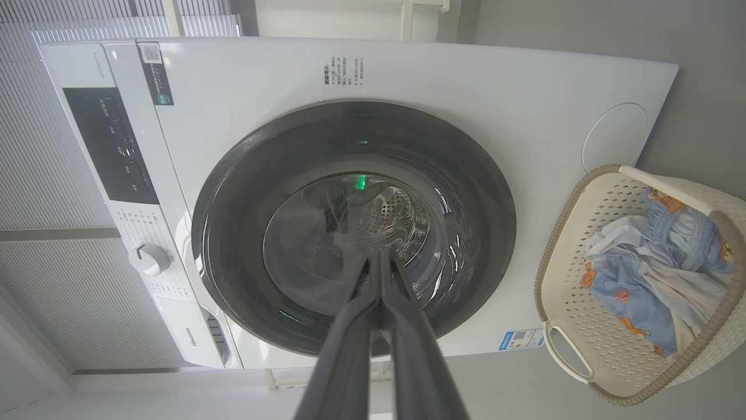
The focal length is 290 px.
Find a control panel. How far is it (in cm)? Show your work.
Position in the image: (110, 146)
Endpoints: (90, 88), (134, 202)
Apparent span = sqrt((134 - 90)^2 + (202 - 88)^2) = 122 px
Actual span: about 14.9 cm
Distance from the camera = focal length * actual span / apparent span = 290 * 14.9 / 122 = 35.4 cm
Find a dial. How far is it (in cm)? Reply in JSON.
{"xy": [150, 259], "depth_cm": 43.3}
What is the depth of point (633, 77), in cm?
36.9
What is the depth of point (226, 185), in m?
0.35
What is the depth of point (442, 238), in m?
0.48
